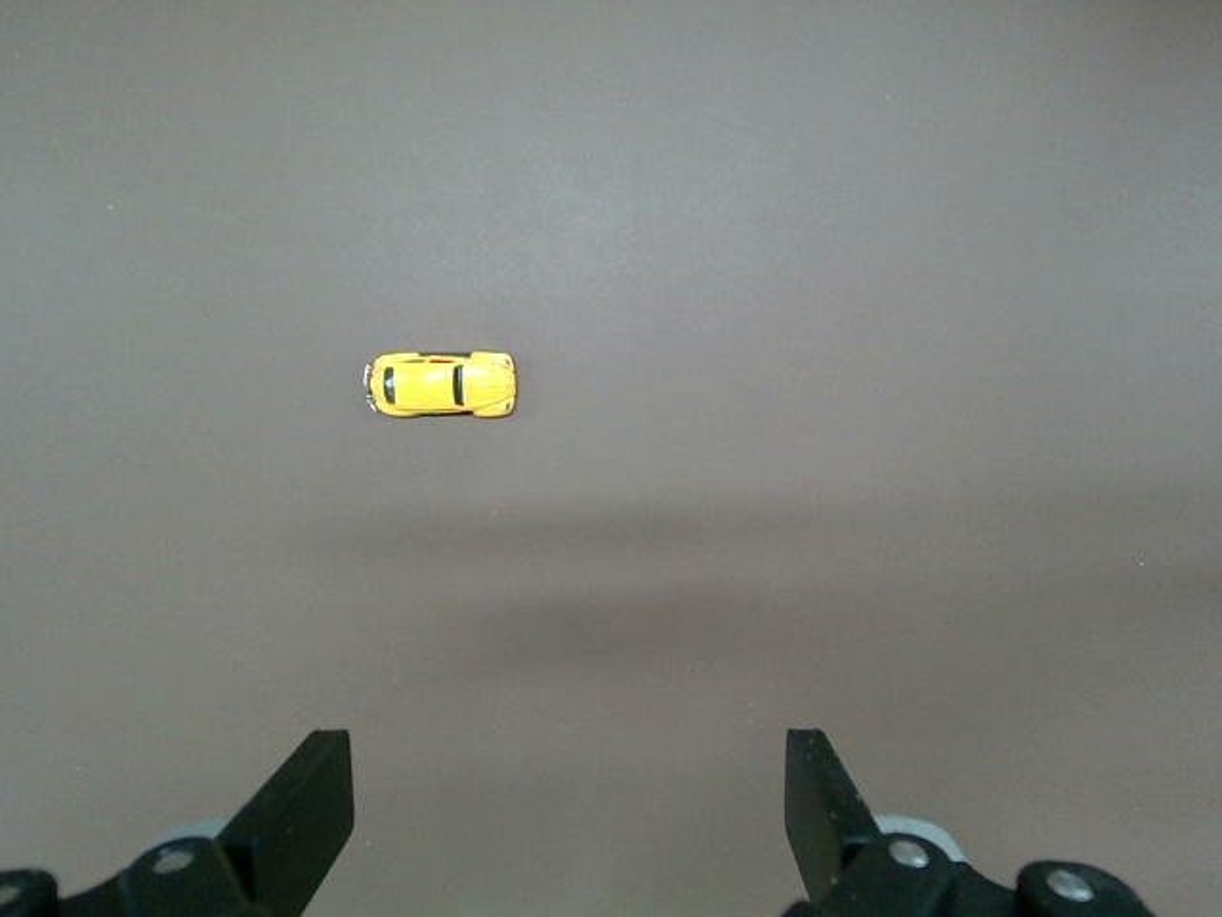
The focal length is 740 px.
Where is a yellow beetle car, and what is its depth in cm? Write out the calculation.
Position in the image: (478, 381)
Edges: (365, 384), (514, 384)
Size in the image = 514 - 365 = 149 px
Physical size ≈ 10.8 cm
Depth = focal length * physical size / size in the image = 740 * 10.8 / 149 = 53.6 cm
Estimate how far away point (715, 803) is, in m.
0.624
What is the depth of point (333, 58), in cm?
51.9
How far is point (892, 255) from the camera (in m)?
0.552
